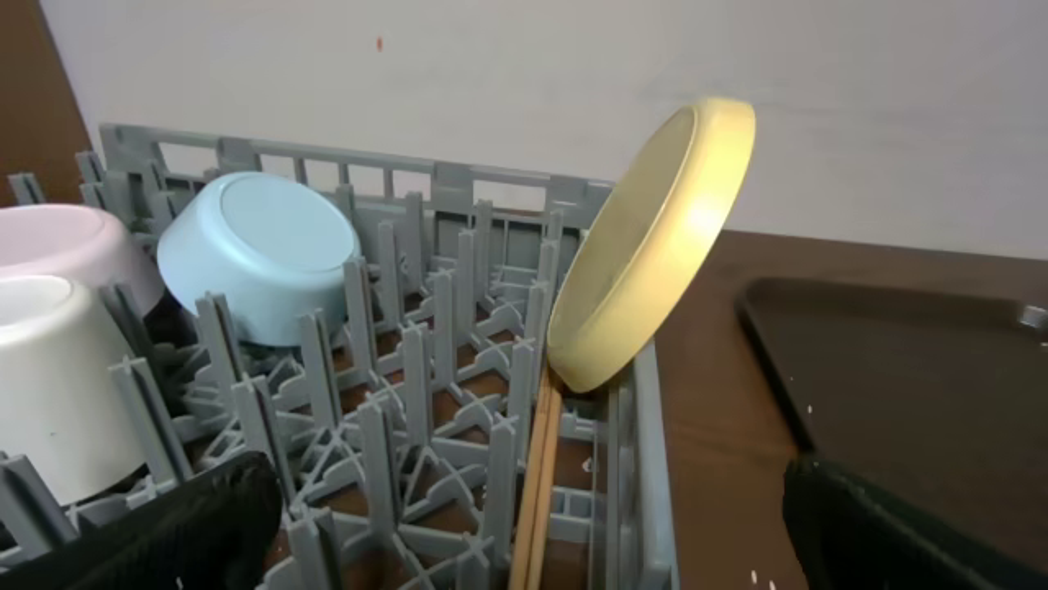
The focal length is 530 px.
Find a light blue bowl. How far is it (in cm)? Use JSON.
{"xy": [259, 243], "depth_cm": 30.5}
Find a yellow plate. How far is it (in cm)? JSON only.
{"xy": [664, 213], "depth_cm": 22.9}
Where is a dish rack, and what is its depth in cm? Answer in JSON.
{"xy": [383, 410], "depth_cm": 21.1}
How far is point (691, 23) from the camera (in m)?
0.516
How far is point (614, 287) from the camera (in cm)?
23.9
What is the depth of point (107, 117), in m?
0.605
